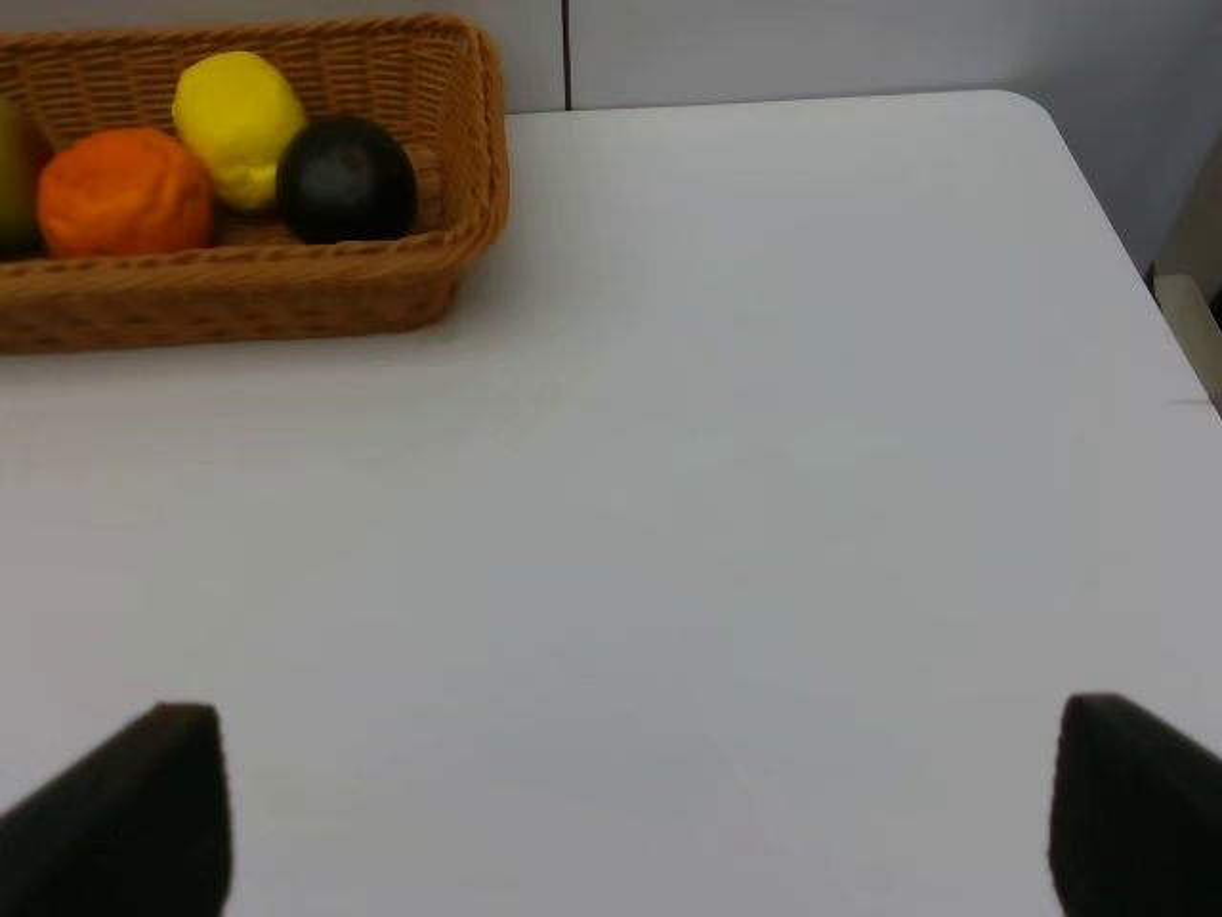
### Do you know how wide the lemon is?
53 millimeters

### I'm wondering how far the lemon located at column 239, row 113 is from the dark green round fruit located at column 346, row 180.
66 millimeters

